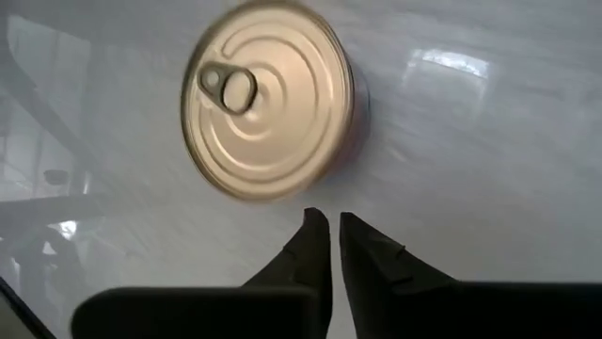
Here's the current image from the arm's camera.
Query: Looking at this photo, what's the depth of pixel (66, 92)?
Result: 0.272 meters
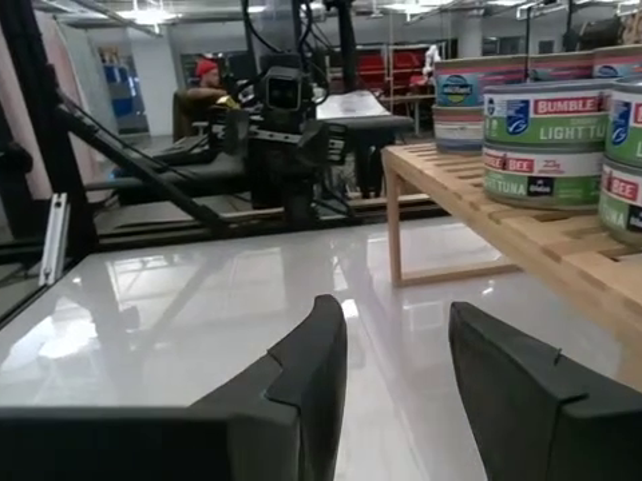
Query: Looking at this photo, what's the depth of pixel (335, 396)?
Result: 0.084 meters
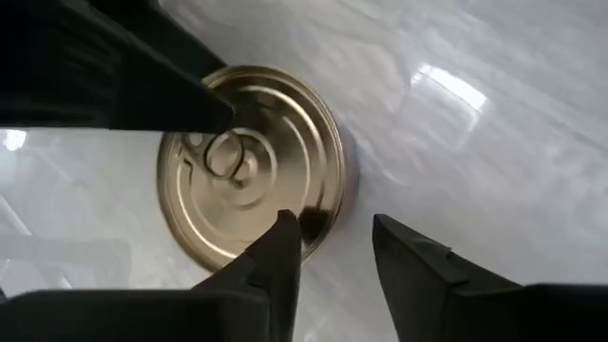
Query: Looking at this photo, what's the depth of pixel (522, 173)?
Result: 0.125 meters
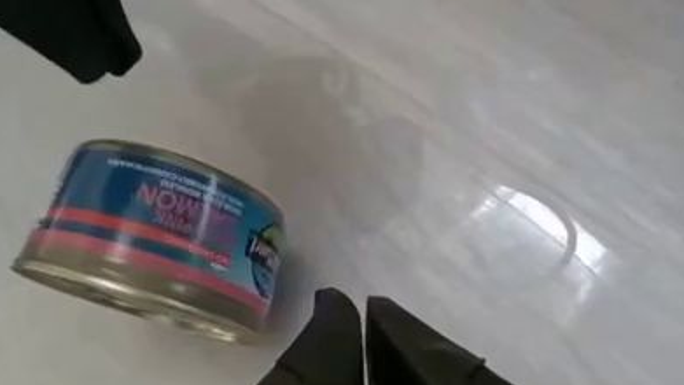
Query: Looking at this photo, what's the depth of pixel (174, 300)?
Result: 0.151 meters
